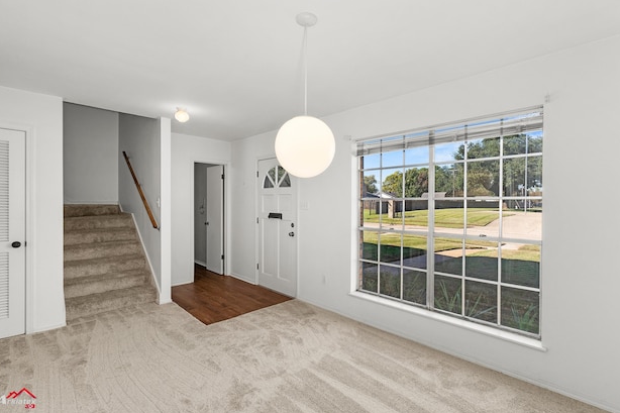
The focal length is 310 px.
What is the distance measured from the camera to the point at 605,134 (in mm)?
2137

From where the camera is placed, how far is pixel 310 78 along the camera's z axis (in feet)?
9.23

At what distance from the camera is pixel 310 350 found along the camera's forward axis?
2.91 metres

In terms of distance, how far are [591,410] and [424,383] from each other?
107 cm

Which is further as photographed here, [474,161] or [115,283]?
[115,283]

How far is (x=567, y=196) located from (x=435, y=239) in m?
1.14

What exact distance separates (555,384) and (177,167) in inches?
209

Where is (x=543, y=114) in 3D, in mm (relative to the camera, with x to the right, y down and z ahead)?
(1815, -714, 2394)

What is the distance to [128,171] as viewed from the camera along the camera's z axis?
5.29 meters

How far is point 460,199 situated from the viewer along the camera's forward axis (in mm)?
2957

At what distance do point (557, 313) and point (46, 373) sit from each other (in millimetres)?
4046

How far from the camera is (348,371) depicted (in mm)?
2572

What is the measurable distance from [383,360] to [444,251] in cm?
121

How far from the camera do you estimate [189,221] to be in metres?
5.26

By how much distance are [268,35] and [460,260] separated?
2.58 m

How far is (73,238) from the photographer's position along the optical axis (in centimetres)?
440

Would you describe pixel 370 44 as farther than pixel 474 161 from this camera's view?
No

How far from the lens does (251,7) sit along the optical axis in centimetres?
179

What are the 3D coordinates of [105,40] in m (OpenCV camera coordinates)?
(-1.46, -1.18, 2.17)

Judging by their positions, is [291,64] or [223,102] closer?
[291,64]

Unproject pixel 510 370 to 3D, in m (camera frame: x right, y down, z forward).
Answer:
(1.64, 1.34, 2.53)

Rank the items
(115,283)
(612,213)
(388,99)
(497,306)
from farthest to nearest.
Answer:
(115,283)
(388,99)
(497,306)
(612,213)

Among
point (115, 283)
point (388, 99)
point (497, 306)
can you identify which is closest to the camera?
point (497, 306)
